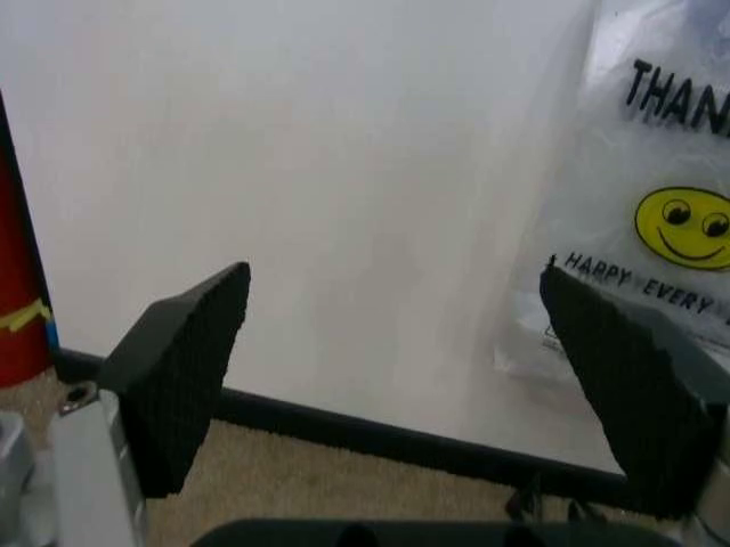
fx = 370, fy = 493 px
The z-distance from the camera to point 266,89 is 40 cm.
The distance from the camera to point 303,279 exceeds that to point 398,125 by 8 cm.
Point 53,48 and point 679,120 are 65 cm apart.
